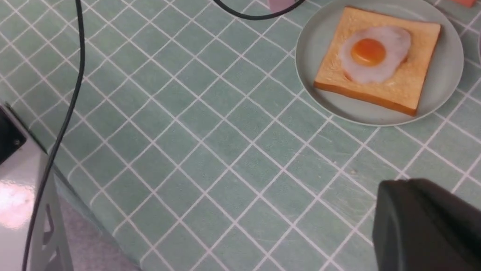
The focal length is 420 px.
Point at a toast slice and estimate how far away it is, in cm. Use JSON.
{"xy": [395, 94], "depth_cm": 47.0}
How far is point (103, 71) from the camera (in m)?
0.59
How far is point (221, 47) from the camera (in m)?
0.57
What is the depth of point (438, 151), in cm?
45.4
